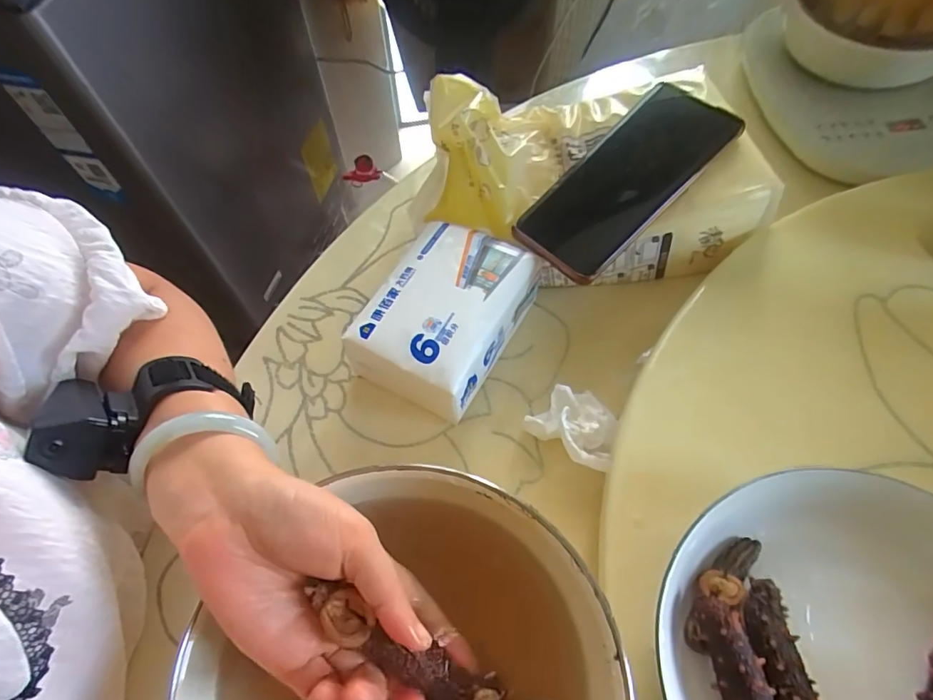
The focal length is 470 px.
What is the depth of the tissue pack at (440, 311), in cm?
35.2
